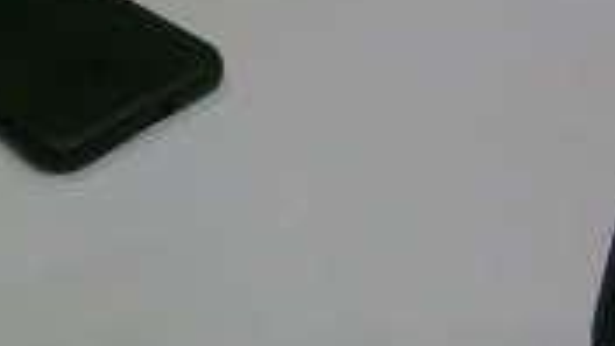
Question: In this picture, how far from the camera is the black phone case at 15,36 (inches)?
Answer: 9.8 in

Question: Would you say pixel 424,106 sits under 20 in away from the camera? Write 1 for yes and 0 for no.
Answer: 1

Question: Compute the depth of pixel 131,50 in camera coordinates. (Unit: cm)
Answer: 25.1 cm

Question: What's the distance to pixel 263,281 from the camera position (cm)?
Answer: 19.9 cm

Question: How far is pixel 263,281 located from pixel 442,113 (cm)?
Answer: 9.6 cm

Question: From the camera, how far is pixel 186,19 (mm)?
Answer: 286 mm

